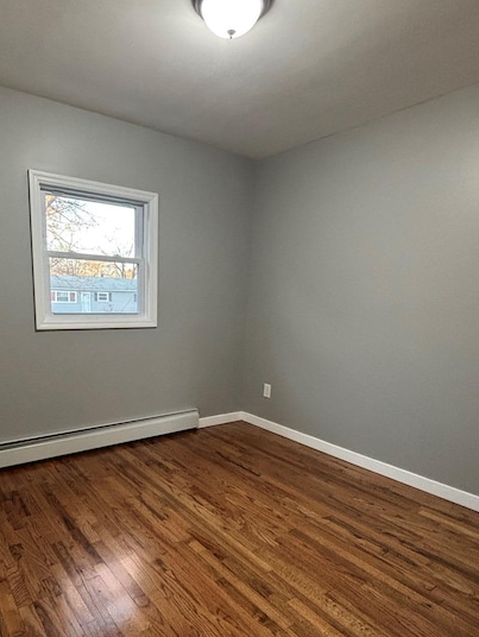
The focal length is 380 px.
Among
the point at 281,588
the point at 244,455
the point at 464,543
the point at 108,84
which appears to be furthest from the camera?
the point at 244,455

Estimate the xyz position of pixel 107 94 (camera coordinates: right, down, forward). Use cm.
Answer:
(-88, -141, 260)

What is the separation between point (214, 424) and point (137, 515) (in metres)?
1.71

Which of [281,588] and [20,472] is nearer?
[281,588]

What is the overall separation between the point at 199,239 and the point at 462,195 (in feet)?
6.26

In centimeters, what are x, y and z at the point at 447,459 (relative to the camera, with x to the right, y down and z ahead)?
(133, 95, 252)

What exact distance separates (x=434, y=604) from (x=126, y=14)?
2956mm

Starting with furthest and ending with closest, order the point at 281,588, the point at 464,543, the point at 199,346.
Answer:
the point at 199,346 > the point at 464,543 > the point at 281,588

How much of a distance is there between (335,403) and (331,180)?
1.76 m

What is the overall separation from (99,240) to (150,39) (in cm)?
133

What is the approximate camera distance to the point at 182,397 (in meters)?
3.41

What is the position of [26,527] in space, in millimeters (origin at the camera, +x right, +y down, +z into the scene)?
(-1146, 1126, 1742)

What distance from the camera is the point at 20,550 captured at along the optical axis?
156 centimetres

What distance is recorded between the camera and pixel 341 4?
192 cm

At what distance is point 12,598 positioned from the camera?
1.28 metres

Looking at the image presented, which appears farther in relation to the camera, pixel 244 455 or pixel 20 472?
pixel 244 455

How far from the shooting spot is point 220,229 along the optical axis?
3.61 metres

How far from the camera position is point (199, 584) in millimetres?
1478

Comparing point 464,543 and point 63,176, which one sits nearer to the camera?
point 464,543

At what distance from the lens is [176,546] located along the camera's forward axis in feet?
5.63

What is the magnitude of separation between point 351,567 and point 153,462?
4.97 ft

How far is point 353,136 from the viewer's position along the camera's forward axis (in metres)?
3.13

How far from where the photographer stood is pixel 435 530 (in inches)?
83.3
